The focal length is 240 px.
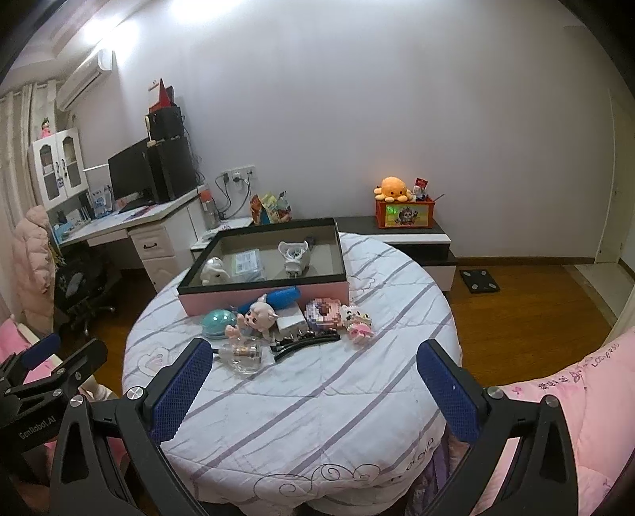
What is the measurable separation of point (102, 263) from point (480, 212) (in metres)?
2.964

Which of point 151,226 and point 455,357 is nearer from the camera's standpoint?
point 455,357

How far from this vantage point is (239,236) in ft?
1.826

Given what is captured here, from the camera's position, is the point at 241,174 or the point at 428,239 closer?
the point at 428,239

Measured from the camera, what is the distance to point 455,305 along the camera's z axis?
1267mm

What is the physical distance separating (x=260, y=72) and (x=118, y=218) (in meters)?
1.315

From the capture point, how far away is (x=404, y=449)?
184 millimetres

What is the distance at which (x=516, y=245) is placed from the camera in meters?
1.433

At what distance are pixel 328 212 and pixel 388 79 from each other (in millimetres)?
933

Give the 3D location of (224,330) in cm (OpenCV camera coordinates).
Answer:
(-12.9, 8.5, 33.6)

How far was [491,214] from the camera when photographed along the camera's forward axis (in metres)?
1.355

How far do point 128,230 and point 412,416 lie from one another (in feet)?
5.025

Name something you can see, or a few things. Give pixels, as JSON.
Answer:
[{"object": "pink quilt", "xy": [575, 381]}]

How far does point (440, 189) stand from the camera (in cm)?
134.2

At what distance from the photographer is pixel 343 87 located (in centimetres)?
108.7

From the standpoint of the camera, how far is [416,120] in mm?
1134

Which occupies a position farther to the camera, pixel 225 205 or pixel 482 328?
pixel 225 205

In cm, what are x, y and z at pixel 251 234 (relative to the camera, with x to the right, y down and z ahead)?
(-14.3, -8.7, 55.5)
